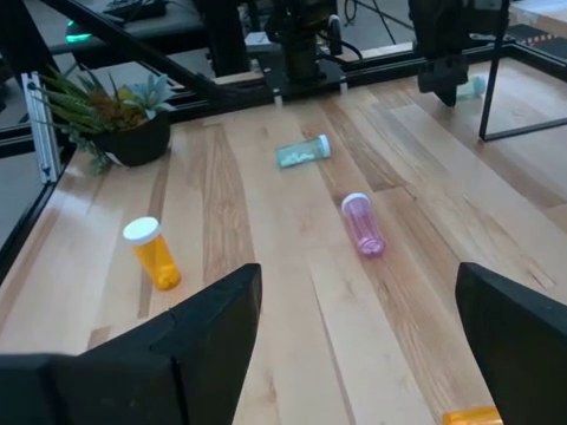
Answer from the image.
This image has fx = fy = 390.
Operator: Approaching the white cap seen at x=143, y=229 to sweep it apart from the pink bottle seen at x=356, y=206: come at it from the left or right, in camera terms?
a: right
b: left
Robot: a
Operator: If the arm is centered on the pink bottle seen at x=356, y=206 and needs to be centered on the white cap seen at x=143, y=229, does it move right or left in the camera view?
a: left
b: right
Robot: a
